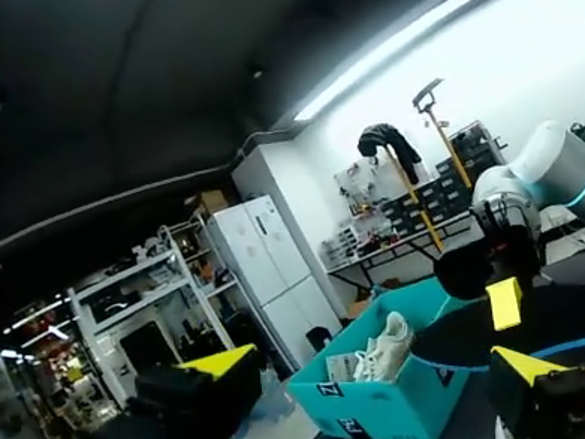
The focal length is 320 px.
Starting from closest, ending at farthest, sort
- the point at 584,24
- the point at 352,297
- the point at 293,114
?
the point at 584,24
the point at 293,114
the point at 352,297

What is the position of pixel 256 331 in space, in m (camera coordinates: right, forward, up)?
(-0.441, 3.367, -1.229)

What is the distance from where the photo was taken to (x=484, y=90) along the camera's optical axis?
2545 mm

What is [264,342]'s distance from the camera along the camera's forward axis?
336.9 cm

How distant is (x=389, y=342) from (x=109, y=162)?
3428 millimetres

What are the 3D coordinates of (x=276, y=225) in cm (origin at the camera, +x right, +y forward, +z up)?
(-20.4, 389.3, -7.1)

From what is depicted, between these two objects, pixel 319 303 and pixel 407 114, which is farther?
pixel 319 303

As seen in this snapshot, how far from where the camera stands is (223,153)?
4.143 m

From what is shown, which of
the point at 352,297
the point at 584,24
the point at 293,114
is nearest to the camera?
the point at 584,24

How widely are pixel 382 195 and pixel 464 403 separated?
344.2 cm

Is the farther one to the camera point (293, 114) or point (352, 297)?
point (352, 297)

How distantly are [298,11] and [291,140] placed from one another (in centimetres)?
187.8

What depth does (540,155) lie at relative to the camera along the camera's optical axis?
0.315 meters

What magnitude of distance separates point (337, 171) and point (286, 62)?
1.588 meters

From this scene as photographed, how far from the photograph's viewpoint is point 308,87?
3488mm

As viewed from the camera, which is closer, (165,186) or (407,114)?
(407,114)

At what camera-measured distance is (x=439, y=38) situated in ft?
8.977

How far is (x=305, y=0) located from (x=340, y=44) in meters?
0.660

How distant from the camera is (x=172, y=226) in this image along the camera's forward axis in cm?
346.3

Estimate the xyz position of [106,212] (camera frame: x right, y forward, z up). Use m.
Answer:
(-2.255, 3.310, 0.126)

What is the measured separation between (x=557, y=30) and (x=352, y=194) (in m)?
3.175

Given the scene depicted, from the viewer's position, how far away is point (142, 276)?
2986 mm

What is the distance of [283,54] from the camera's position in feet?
11.767
